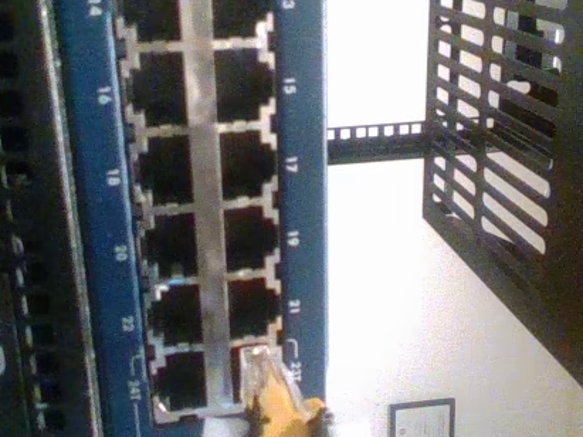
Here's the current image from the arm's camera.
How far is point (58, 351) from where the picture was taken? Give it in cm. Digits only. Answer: 14.7
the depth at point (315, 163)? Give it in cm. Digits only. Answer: 15.5
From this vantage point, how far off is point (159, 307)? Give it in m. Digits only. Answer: 0.159
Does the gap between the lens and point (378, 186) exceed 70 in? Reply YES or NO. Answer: YES.
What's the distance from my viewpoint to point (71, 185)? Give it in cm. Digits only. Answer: 14.3
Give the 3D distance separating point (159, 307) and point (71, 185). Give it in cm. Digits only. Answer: 2.9
